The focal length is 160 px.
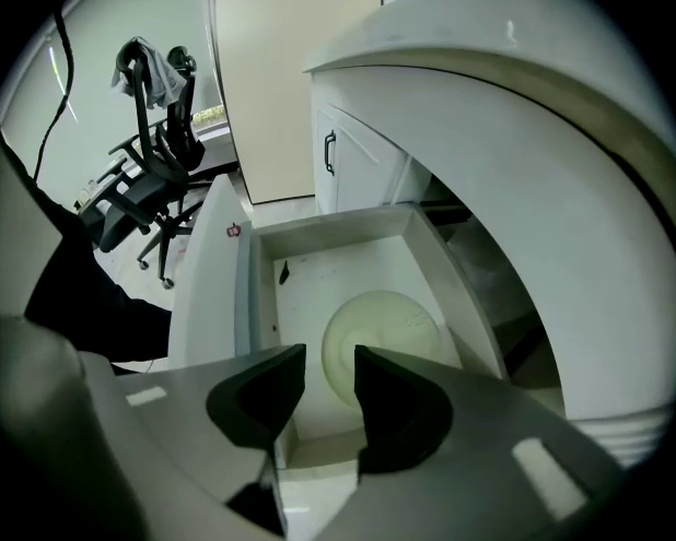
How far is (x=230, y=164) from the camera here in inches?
49.95

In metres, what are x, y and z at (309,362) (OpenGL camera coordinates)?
(-0.033, -0.106, -0.175)

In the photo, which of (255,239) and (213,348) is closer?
(213,348)

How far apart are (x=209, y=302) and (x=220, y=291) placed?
1.7 cm

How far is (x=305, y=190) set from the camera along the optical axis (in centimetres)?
108.2

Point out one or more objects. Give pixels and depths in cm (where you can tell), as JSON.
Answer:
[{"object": "white drawer", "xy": [260, 277], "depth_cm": 16.0}, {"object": "handle", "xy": [328, 153], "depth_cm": 44.7}, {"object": "black office chair", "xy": [151, 181]}]

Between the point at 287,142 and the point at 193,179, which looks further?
the point at 193,179

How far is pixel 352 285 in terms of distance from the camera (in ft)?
0.724

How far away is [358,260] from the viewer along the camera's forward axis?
0.238 metres

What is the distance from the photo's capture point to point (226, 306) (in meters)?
0.115

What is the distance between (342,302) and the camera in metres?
0.210

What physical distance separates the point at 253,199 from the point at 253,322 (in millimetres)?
1196

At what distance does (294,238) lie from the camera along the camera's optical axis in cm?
21.1

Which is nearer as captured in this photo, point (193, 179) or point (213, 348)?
point (213, 348)

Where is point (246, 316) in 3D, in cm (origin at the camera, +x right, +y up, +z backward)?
(-7.5, -3.8, -12.4)

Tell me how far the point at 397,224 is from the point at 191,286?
25.0cm

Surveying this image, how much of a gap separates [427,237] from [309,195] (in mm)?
1095

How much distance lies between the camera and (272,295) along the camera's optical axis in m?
0.195
